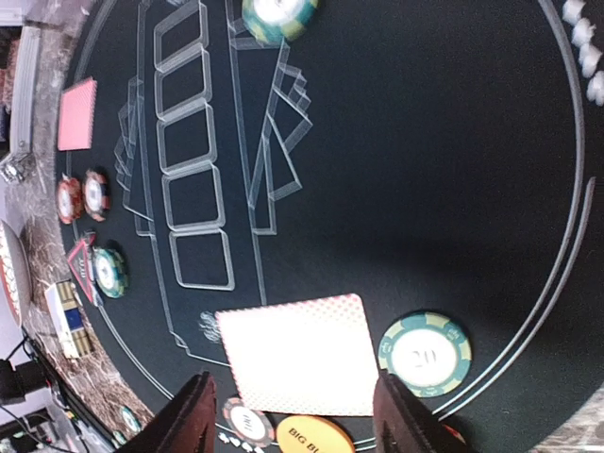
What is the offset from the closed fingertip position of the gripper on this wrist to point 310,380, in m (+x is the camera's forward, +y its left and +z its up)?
(0.058, -0.008, -0.026)

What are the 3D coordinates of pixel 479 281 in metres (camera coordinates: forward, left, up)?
(0.108, -0.071, -0.021)

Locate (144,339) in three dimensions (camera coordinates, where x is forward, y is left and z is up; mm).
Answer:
(229, 118, -89)

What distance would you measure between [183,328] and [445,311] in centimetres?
16.0

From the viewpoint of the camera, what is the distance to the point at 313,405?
0.152 meters

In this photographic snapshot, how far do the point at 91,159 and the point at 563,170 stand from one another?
319 mm

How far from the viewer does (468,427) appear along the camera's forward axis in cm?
11.2

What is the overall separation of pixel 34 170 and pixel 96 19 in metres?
0.248

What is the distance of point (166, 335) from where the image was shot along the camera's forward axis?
21.1 cm

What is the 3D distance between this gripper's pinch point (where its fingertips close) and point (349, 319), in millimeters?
51

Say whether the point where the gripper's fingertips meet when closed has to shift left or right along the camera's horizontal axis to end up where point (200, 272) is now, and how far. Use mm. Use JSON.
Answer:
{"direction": "left", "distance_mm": 54}

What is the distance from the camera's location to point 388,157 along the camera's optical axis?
0.396 feet

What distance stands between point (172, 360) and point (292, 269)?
0.439ft

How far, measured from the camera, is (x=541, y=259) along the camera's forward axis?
0.094 meters

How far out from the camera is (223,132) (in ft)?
0.529

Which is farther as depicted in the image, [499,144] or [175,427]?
[499,144]

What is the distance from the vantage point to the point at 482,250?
106 mm

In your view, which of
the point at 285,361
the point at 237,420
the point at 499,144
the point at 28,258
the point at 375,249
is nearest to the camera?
the point at 499,144

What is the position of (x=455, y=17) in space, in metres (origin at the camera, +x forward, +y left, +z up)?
(0.097, -0.064, 0.082)

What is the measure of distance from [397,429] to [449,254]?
67mm

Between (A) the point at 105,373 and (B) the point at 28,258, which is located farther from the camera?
(B) the point at 28,258

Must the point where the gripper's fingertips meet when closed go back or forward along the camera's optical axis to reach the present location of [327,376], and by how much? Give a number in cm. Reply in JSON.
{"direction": "forward", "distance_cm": 5.3}

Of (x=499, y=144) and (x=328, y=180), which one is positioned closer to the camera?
(x=499, y=144)

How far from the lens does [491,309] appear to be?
0.106m

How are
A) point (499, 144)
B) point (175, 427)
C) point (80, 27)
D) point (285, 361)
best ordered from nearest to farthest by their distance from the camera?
point (175, 427), point (499, 144), point (285, 361), point (80, 27)

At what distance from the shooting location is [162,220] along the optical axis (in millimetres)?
195

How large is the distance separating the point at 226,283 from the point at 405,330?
0.097m
